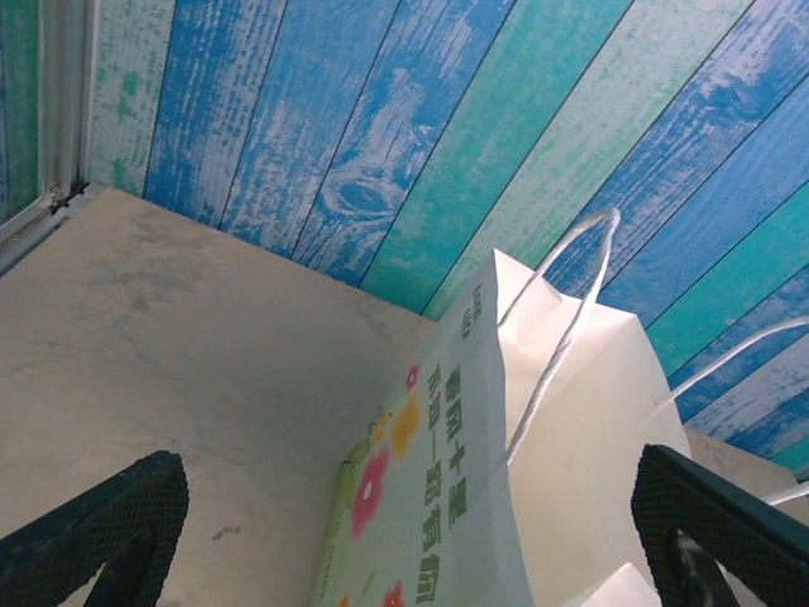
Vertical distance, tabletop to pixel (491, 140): 23.7 cm
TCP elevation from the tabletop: 31.9 cm
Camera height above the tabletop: 39.8 cm
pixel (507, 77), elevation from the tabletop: 29.9 cm
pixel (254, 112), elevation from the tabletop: 14.8 cm
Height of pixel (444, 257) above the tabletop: 8.2 cm
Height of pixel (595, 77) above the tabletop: 34.0 cm
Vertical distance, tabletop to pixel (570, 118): 29.5 cm
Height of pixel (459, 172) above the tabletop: 19.0 cm
